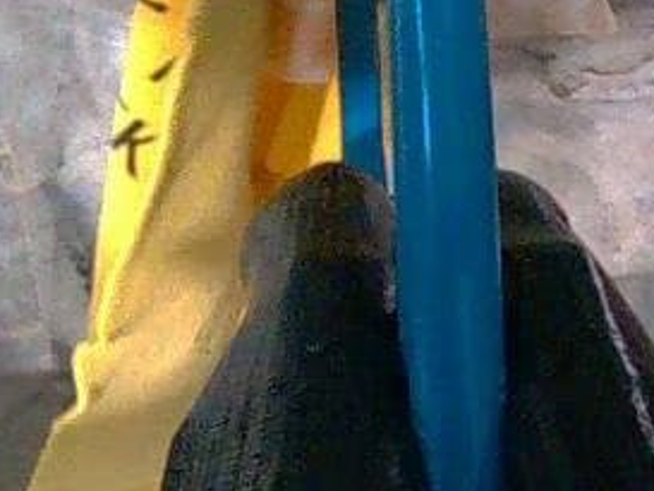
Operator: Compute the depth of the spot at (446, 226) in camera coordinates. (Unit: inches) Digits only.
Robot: 2.5
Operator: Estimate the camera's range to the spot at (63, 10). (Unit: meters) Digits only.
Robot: 0.913
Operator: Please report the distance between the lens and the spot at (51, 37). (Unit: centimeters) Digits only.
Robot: 89.8
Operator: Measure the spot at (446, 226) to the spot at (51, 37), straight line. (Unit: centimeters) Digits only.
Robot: 89.7
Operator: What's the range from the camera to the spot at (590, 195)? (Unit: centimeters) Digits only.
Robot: 94.2
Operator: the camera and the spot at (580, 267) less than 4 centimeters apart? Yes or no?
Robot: no
